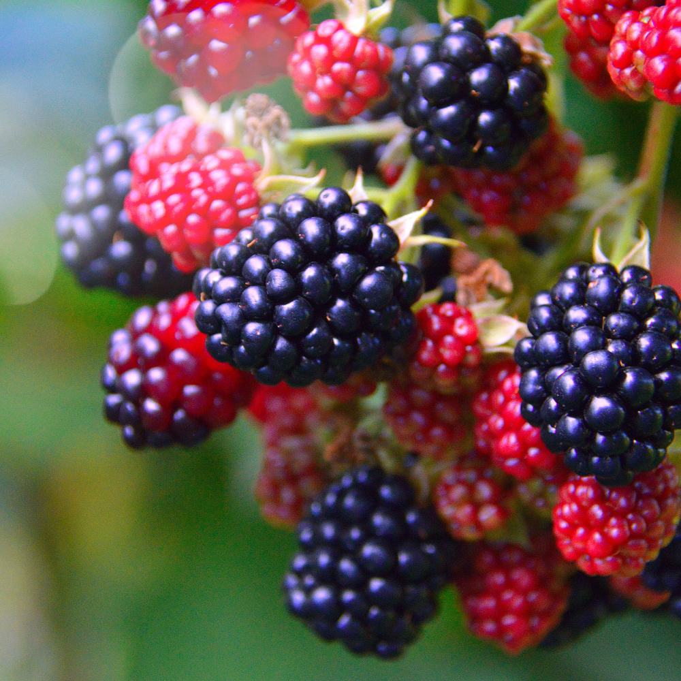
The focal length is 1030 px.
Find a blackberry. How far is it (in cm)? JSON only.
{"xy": [308, 291], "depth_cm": 9.9}
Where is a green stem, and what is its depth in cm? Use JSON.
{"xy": [344, 134], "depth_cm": 12.1}
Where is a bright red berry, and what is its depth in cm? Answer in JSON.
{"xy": [191, 191], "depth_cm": 10.9}
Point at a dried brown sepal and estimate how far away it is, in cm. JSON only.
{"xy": [482, 282], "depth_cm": 11.4}
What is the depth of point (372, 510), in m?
0.120
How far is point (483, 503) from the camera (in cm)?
11.6
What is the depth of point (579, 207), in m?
0.128
